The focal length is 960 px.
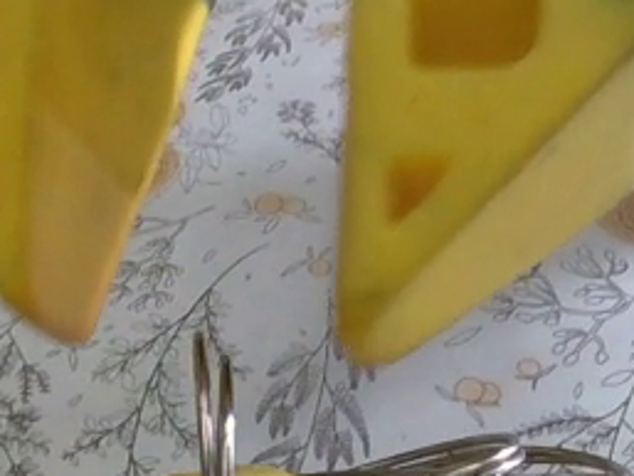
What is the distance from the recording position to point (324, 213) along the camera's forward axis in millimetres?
372

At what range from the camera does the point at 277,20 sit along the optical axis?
491mm

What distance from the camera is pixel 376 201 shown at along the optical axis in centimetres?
7.9

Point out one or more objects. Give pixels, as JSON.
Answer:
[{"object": "thin ring", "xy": [213, 440]}]

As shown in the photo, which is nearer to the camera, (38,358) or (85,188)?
(85,188)

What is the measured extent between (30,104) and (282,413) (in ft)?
0.740

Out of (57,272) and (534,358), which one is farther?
(534,358)

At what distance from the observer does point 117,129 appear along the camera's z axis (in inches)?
4.18

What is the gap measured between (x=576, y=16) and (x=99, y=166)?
51mm

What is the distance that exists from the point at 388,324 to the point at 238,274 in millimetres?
271

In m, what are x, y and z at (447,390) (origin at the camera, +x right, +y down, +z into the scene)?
(0.039, 0.046, 0.304)

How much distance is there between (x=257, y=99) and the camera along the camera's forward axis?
1.432 ft

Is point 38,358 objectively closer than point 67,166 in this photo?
No

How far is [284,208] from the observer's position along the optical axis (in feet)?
1.234

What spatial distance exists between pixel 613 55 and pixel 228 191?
0.317 metres

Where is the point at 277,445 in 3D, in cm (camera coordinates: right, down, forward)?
(-1.2, 6.2, 29.3)

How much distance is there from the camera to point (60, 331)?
0.093 metres

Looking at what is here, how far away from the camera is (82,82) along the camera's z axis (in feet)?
0.319
